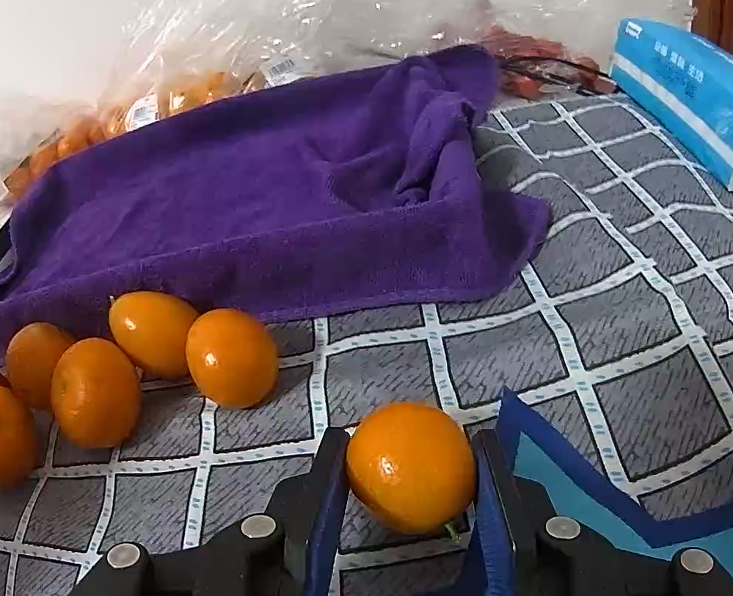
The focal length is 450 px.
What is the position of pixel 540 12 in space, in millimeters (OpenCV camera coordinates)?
(153, -271, 338)

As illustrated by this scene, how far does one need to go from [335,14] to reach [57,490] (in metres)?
0.363

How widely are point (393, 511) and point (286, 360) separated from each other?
8.4cm

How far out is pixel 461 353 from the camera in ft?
0.494

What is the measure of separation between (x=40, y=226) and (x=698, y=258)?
0.421m

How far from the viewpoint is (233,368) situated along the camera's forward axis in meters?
0.141

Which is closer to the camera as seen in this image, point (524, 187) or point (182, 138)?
point (524, 187)

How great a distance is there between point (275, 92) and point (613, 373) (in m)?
0.295

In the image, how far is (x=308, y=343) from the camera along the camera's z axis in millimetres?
169

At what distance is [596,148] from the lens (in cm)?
23.1

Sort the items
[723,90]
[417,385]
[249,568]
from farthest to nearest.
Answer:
[723,90], [417,385], [249,568]

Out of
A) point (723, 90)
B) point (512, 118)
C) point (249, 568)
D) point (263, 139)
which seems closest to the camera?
point (249, 568)

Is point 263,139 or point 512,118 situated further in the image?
point 263,139

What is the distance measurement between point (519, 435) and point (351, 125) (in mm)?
227

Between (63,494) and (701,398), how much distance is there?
226mm

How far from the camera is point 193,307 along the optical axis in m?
0.171

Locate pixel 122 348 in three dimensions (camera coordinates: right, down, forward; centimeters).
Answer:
(-9.4, 1.8, 15.4)

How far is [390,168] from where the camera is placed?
0.236m

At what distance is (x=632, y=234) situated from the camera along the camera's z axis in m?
0.175

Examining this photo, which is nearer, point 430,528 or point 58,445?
point 430,528

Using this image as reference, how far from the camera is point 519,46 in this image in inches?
12.79

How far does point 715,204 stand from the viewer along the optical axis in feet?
0.570

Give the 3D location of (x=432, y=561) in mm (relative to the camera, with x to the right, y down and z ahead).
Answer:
(16, 68, 102)
